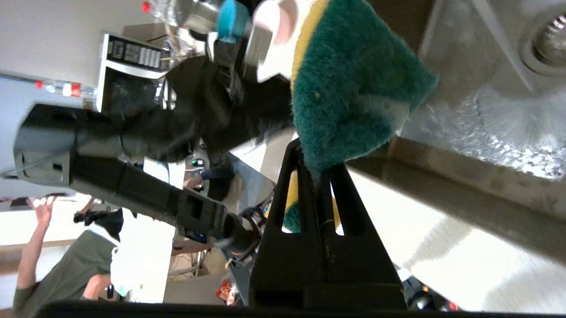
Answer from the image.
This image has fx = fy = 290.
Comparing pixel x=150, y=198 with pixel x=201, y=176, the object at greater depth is pixel x=201, y=176.
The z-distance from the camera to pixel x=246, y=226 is 0.69 m.
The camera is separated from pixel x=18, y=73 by 1.22 m.
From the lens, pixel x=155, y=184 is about 0.51 m away.
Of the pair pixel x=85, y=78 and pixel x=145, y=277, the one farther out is pixel x=145, y=277.
